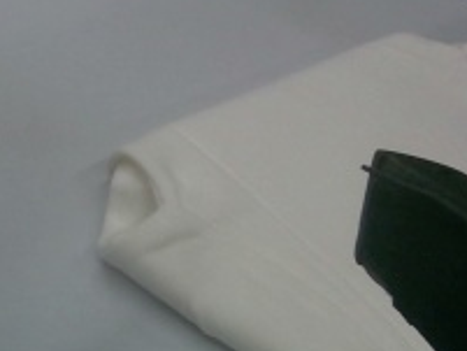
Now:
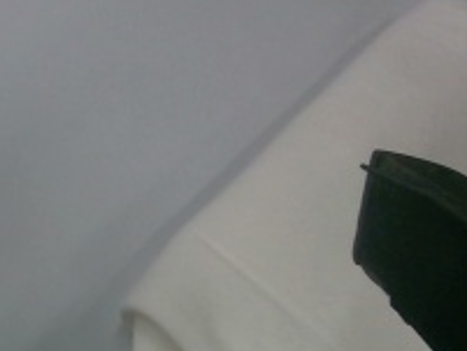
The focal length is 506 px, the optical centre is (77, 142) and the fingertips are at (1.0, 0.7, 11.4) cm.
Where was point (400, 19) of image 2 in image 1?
[365, 42]
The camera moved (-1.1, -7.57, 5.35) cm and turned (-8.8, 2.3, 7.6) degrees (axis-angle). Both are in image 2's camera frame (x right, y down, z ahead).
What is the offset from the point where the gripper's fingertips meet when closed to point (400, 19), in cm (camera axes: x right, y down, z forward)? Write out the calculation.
In image 1: (365, 42)
Lens distortion: small
With the camera's turn undone = (365, 42) rotated by (8.8, -2.3, -7.6) degrees = (331, -76)
Disparity in y = -76 - 19 = -95 px
Pixels from centre = -76 - 142 = -218 px
Depth = (focal length * move down - pixels from centre * move ahead) / disparity = (506 * (-7.57) - (-218) * 5.35) / (-95) = (-3830.42 - (-1166.3)) / (-95) = -2664.12 / (-95) = 28.0 cm
Right of the camera: about 18.1 cm
Down from the camera: about -6.8 cm
Offset = (right, down, depth) - fingertips = (18.1, -6.8, 28.0) - (1.0, 0.7, 11.4) = (17.1, -7.5, 16.6) cm
If I closed now, would that point be between the fingertips? no
